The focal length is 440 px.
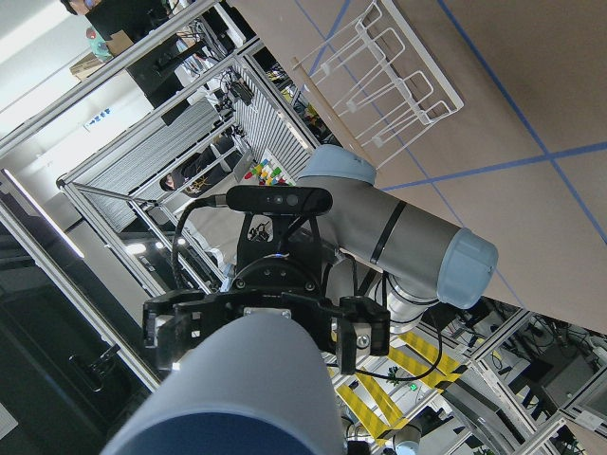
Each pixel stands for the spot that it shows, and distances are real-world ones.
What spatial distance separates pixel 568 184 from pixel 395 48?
1.206 ft

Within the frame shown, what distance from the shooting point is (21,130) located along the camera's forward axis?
49.17 inches

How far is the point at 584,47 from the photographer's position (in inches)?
18.70

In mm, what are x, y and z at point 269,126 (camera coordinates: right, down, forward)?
(-183, -538, 2363)

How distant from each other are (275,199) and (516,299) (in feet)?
3.13

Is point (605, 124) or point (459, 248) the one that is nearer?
point (459, 248)

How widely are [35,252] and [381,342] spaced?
1.27 metres

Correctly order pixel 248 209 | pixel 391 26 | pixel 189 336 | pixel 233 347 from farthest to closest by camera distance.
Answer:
pixel 391 26 → pixel 248 209 → pixel 189 336 → pixel 233 347

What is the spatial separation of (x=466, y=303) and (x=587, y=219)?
1.135 ft

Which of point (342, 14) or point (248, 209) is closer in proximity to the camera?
point (248, 209)

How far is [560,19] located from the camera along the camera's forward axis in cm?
47.6

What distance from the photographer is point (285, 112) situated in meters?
1.99

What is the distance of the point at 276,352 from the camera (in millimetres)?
157

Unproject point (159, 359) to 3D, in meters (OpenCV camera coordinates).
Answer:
(-0.081, 0.075, 0.246)

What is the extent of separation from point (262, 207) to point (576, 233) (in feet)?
1.96

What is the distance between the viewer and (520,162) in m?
0.71

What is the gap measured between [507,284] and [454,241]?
739 mm

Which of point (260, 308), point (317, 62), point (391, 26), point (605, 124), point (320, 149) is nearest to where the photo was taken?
point (260, 308)

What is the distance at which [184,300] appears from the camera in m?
0.28

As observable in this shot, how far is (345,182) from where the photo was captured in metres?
0.47

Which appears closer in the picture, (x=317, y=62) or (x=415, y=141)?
(x=415, y=141)

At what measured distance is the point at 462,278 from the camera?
0.45 metres

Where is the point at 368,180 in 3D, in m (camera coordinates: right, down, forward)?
(0.071, -0.050, 0.479)
